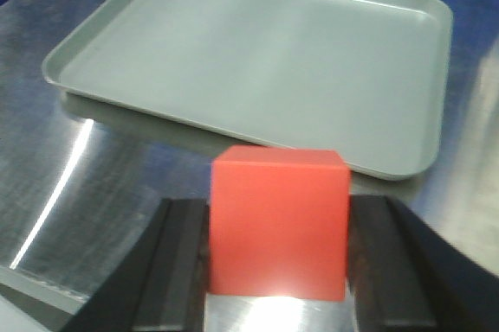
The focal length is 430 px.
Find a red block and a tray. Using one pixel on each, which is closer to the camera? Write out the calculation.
Red block: pixel (280, 200), depth ≈ 10.1 cm
Tray: pixel (249, 51), depth ≈ 42.0 cm
Depths: 10.1 < 42.0
Closer to the camera: red block
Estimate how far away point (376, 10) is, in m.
0.447
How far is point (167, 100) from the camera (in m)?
0.376
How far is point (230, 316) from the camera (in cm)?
27.1
